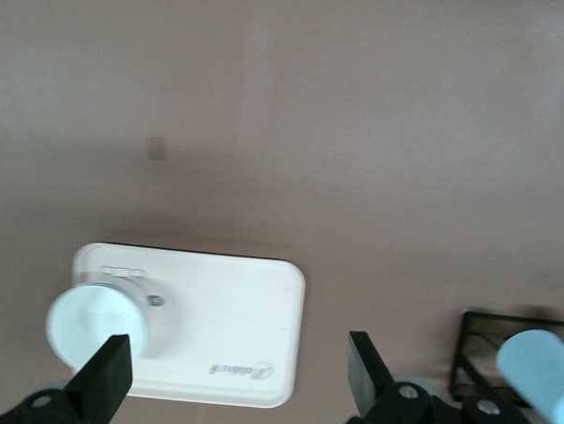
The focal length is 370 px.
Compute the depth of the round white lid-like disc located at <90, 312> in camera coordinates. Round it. 0.49 m
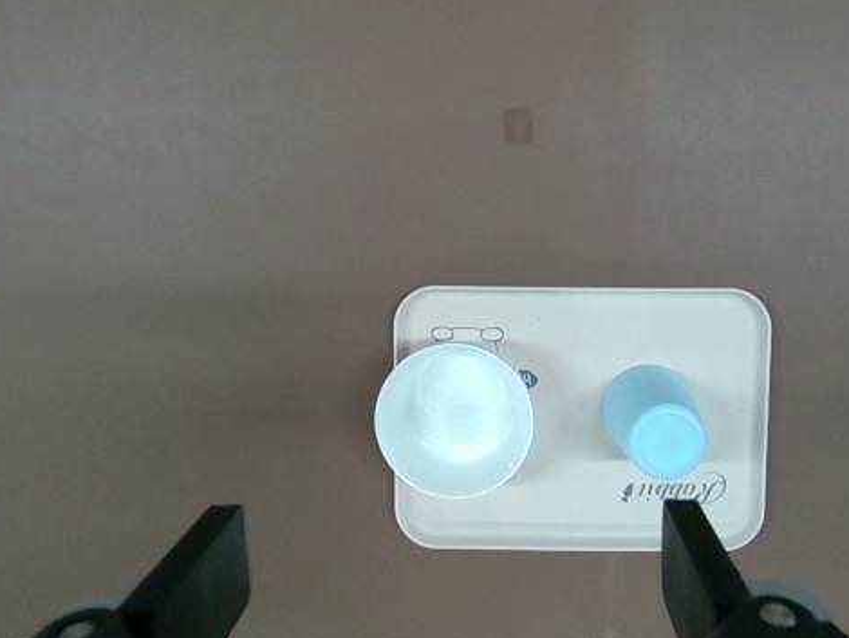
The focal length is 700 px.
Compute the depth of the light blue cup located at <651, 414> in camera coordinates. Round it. 0.50 m
